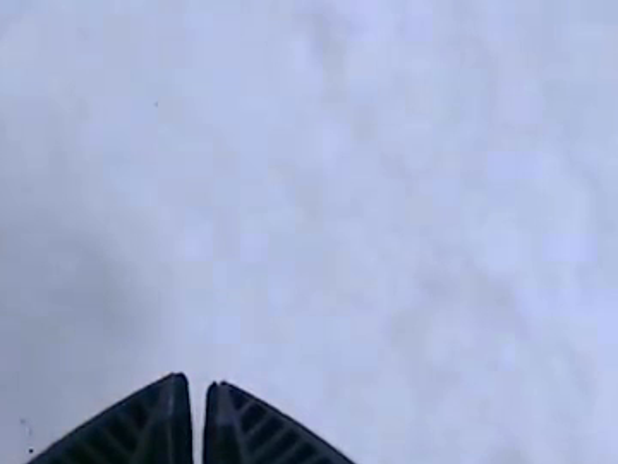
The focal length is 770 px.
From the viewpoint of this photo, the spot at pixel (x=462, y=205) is 14 cm away.
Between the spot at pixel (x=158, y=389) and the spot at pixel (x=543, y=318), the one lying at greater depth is the spot at pixel (x=543, y=318).
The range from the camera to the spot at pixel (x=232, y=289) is 14 cm.
